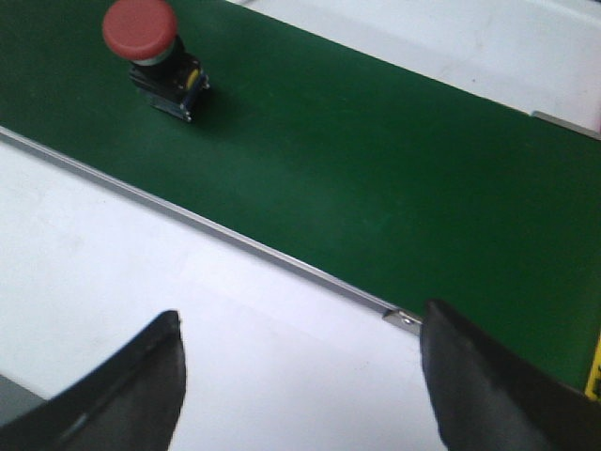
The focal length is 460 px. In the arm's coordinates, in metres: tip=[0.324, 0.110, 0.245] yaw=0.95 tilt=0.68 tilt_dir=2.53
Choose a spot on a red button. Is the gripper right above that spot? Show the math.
Red button: pixel (138, 27)
Spot straight below the gripper: (312, 360)
Error right in the image ≈ -0.085 m
Error up in the image ≈ 0.165 m
Image right, in the arm's axes = (cos(yaw), sin(yaw)) = (cos(0.95), sin(0.95)) = (0.582, 0.813)
Image up, in the arm's axes = (-sin(yaw), cos(yaw)) = (-0.813, 0.582)
Move = error right × image right + error up × image up = -0.085 × (0.582, 0.813) + 0.165 × (-0.813, 0.582) = (-0.184, 0.027) m
Target = tip + move = (0.324, 0.110) + (-0.184, 0.027) = (0.140, 0.137) m
Length of the move = √((-0.184)² + 0.027²) = 0.186 m
Lined up (within 0.02 m)? 0.186 ≥ 0.02, so no
